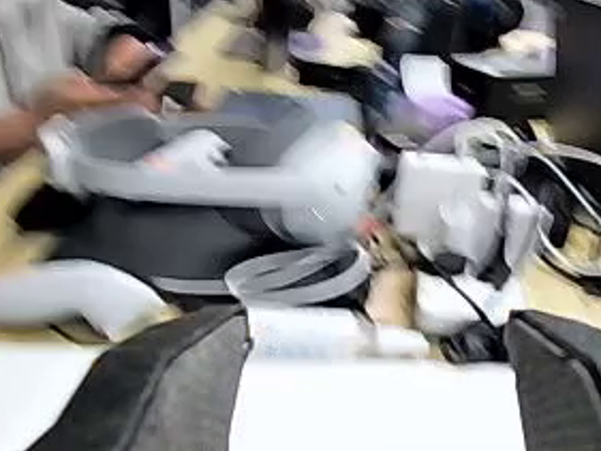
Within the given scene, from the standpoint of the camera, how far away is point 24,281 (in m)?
0.492

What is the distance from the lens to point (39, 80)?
1.056 m

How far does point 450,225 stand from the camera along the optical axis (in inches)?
22.35

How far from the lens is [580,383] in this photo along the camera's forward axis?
0.065 m

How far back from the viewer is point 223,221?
24.70 inches

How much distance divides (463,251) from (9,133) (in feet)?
1.891

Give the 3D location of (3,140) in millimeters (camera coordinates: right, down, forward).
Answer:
(-349, -97, 845)

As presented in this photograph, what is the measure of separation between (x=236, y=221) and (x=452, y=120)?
0.532 m

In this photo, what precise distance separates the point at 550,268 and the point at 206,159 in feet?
1.160

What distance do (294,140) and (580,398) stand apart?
0.511m

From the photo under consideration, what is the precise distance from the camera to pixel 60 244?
58.2 centimetres

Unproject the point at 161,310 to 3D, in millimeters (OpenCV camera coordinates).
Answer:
(-103, 65, 497)

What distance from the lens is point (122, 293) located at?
48.0 centimetres

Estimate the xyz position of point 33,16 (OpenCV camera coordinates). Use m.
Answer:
(-0.383, -0.299, 1.054)

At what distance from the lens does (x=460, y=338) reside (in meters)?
0.479

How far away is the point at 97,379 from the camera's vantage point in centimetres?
7.1
